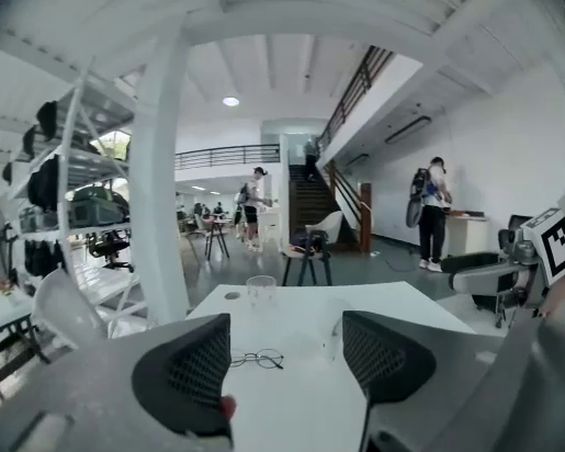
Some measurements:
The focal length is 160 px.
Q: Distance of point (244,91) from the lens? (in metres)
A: 5.583m
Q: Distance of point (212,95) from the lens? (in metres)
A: 5.295m
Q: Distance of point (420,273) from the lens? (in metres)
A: 1.696m
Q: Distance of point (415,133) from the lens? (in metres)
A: 2.564m
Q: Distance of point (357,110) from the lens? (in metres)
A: 2.654m
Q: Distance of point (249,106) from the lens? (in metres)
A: 5.833m
